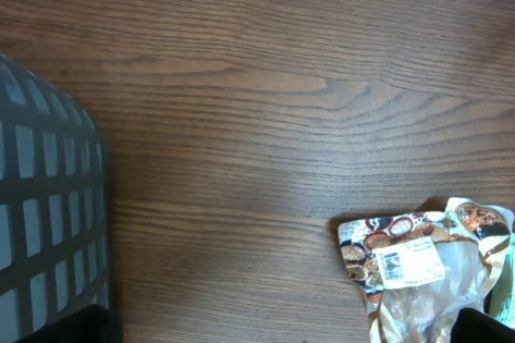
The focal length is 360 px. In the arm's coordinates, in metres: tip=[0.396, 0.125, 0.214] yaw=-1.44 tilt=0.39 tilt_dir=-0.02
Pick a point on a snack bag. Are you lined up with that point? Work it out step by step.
Snack bag: at (421, 256)
Where the gripper would land: (267, 218)
Offset right in the picture ≈ 0.124 m
Offset up in the picture ≈ -0.026 m
Picture right, in the arm's axes = (cos(yaw), sin(yaw)) = (cos(-1.44), sin(-1.44)) = (0.130, -0.991)
Picture up, in the arm's axes = (-sin(yaw), cos(yaw)) = (0.991, 0.130)
Move = offset right × picture right + offset up × picture up = 0.124 × (0.130, -0.991) + (-0.026) × (0.991, 0.130) = (-0.010, -0.126) m
New position = tip + move = (0.396, 0.125) + (-0.010, -0.126) = (0.386, -0.001) m
Length of the move = √((-0.010)² + (-0.126)²) = 0.126 m
Lined up (within 0.02 m)? 0.126 ≥ 0.02, so no
